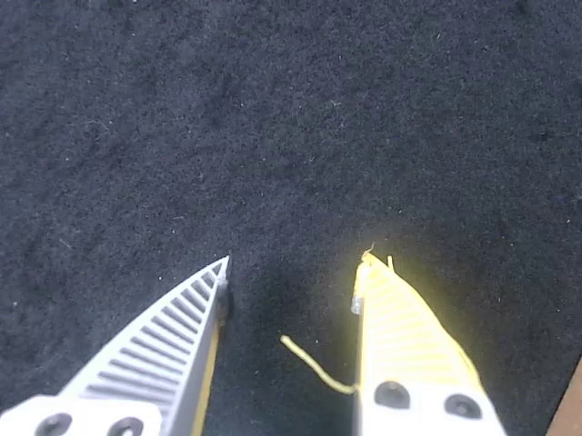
Question: So how far away from us is the desk at (273, 110) in this picture? A rough figure will do.
Answer: About 17cm.

Question: Could you tell me how far apart the spot at pixel (523, 160) and the desk at (273, 110) really are? A rough figure will do.
Answer: Looks like 11cm.

Question: Pick the nearer of the spot at pixel (242, 292) and the spot at pixel (421, 330).
Answer: The spot at pixel (421, 330), it seems.

Question: Is the spot at pixel (523, 160) located more distant from the camera compared to the spot at pixel (92, 391)?
Answer: yes

Question: What's the depth of the spot at pixel (67, 273) in this frame? A rough figure will do.
Answer: Looks like 15cm.

Question: Is it more than 9cm from the camera to the spot at pixel (35, 322)?
Answer: yes

Question: Depth reading at the spot at pixel (422, 273)? A rough figure will do.
Answer: Its depth is about 16cm.

